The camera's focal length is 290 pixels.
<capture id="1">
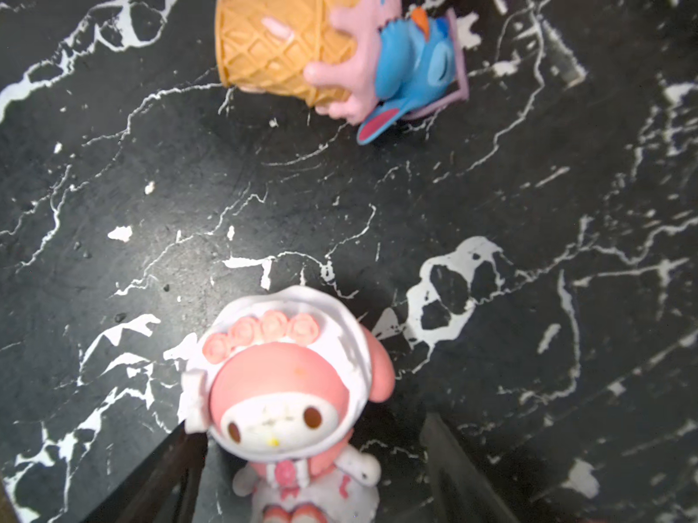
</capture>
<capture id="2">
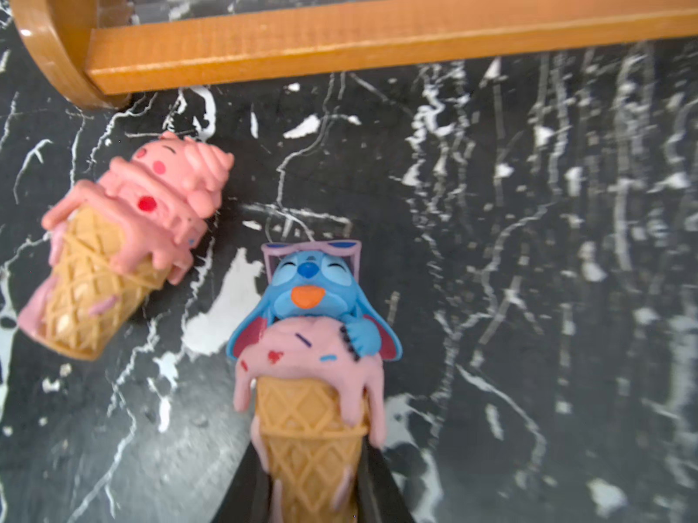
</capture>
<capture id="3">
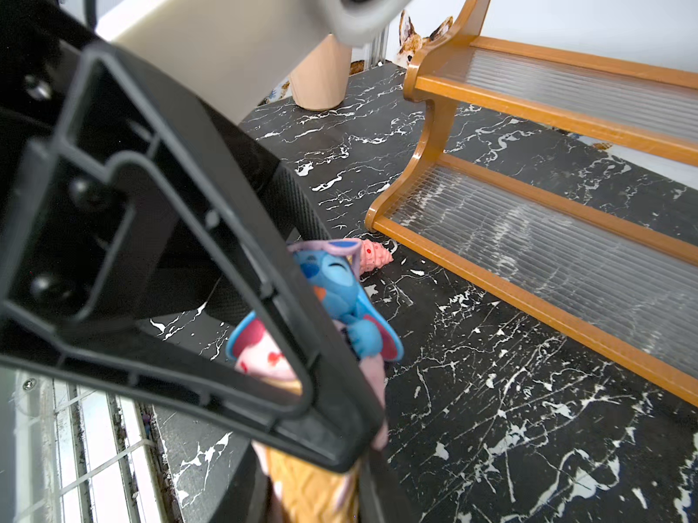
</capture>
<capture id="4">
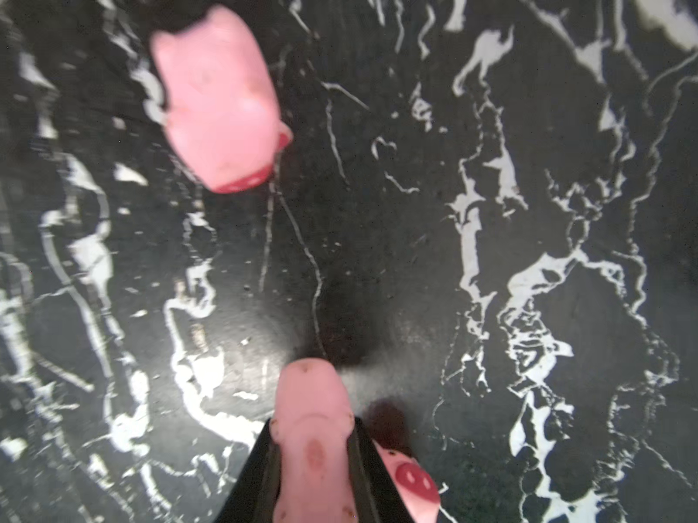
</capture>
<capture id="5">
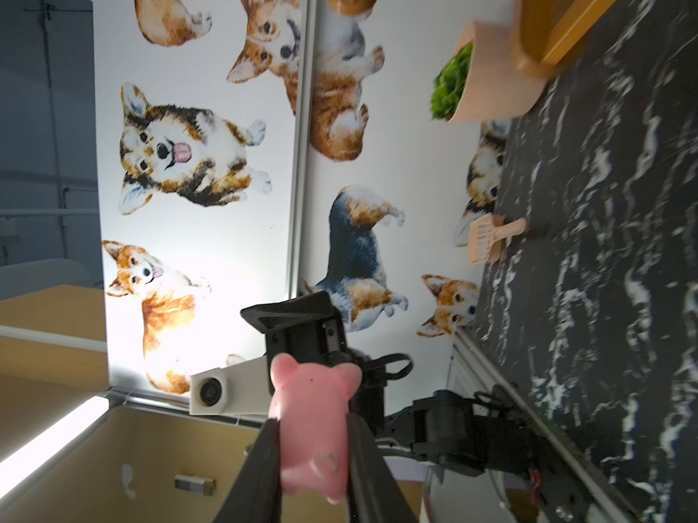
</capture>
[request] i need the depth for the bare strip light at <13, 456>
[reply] 48.8 centimeters
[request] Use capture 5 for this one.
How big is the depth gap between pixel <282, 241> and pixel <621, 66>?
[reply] 34.5 centimeters
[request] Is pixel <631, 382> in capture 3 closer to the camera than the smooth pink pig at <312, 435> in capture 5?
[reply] No
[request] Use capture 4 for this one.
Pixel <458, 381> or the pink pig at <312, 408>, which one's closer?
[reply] The pink pig at <312, 408>
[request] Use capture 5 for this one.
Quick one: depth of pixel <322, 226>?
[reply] 69.4 centimeters
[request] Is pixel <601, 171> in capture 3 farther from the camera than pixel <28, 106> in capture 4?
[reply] Yes
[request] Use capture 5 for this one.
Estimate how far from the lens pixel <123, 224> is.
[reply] 70.1 centimeters
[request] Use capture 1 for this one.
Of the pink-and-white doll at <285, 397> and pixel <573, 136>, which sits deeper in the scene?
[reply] Pixel <573, 136>
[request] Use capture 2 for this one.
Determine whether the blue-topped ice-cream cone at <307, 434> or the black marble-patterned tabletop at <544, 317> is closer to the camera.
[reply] The blue-topped ice-cream cone
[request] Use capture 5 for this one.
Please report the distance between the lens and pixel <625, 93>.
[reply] 34.6 centimeters
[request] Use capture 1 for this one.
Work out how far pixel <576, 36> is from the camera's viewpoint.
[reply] 11.6 centimeters
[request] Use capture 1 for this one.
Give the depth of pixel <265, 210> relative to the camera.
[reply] 10.7 centimeters
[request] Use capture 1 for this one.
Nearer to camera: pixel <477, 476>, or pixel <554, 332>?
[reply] Pixel <477, 476>
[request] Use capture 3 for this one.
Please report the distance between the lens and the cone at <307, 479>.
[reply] 6.4 centimeters
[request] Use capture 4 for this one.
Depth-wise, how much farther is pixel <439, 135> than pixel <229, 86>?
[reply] 3.5 centimeters
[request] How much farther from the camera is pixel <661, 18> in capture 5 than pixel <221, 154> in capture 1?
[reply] 21.1 centimeters
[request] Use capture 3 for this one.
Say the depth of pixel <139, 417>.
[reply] 23.4 centimeters
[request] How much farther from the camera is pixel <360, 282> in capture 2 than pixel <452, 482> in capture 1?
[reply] 3.6 centimeters
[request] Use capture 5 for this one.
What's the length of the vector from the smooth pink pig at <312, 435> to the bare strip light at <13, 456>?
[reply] 82.0 centimeters
